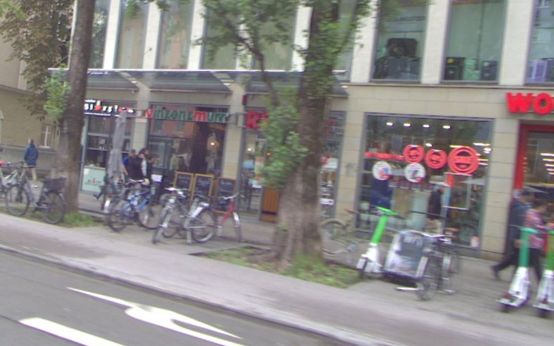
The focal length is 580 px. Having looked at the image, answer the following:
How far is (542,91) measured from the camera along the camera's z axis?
50.1ft

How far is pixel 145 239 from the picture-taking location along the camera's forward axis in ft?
36.3

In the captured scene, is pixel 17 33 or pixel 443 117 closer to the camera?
pixel 443 117

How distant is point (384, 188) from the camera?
16986mm

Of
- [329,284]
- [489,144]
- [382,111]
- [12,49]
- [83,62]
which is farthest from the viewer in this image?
[12,49]

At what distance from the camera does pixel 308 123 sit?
1047 centimetres

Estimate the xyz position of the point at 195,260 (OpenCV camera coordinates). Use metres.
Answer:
(-1.35, 1.38, 9.50)

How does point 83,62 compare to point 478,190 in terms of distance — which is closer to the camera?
point 83,62

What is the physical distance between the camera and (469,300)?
9299mm

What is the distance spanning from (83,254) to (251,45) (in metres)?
4.55

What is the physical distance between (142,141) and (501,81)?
11286mm

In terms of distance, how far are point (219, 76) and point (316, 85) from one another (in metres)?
9.26

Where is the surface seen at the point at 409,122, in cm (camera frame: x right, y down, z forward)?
(361, -136, 1698)

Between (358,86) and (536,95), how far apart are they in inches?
173

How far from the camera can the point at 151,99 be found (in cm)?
2014

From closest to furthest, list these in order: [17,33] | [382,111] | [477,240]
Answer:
[477,240], [382,111], [17,33]

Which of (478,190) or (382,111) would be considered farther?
(382,111)

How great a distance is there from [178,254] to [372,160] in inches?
355

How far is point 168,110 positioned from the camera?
64.3 ft

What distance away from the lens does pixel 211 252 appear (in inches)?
418

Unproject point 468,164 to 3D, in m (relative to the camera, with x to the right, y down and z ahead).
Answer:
(4.84, -0.21, 15.95)

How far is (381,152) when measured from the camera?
16.8 meters

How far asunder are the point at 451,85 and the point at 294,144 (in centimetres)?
723
